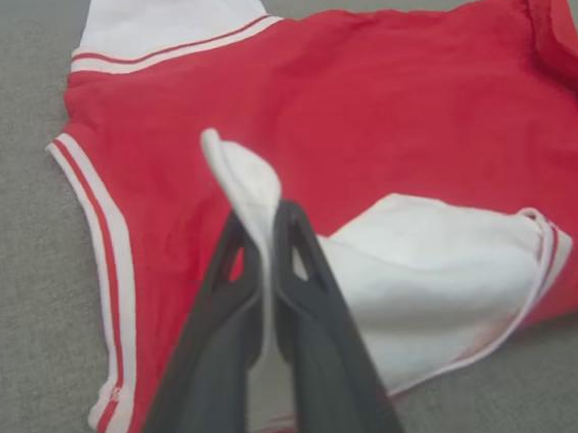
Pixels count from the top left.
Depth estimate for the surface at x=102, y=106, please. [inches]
Approximately 10.7 inches.
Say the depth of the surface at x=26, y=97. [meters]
Close to 0.296 meters.
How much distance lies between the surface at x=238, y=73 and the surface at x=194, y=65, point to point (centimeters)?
roughly 2.8 centimeters
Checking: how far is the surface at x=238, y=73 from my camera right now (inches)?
Maybe 12.2 inches.
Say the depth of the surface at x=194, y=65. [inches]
I'd say 12.1 inches.
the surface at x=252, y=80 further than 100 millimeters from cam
yep
